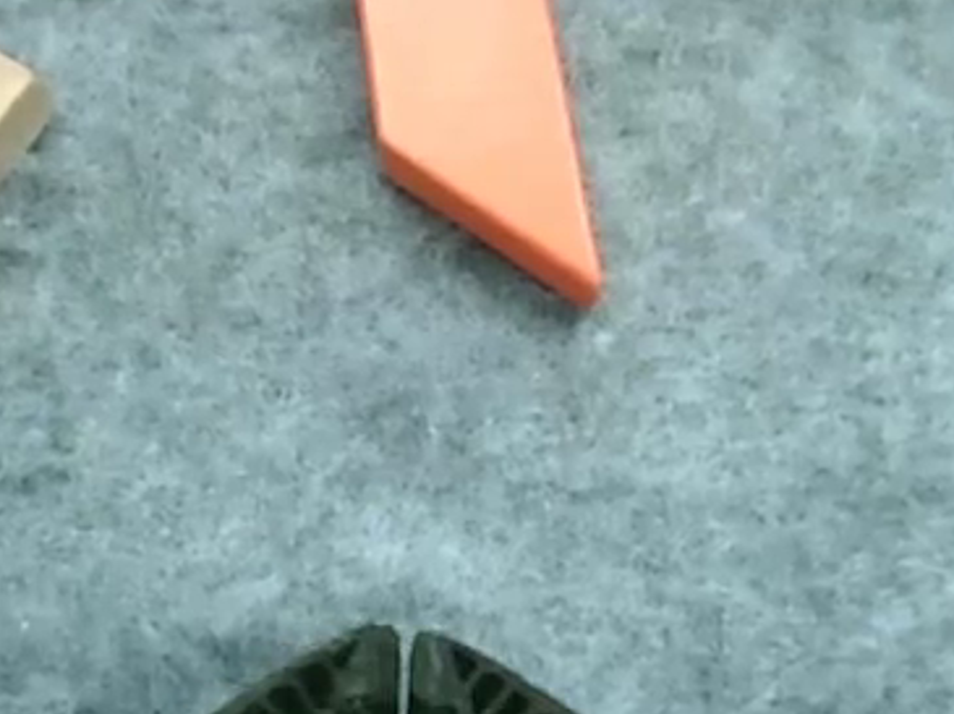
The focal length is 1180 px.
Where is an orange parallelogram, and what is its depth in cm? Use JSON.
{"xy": [477, 134], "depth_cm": 15.3}
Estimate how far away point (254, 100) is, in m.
0.164
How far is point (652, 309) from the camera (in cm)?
15.5
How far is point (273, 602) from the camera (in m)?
0.145
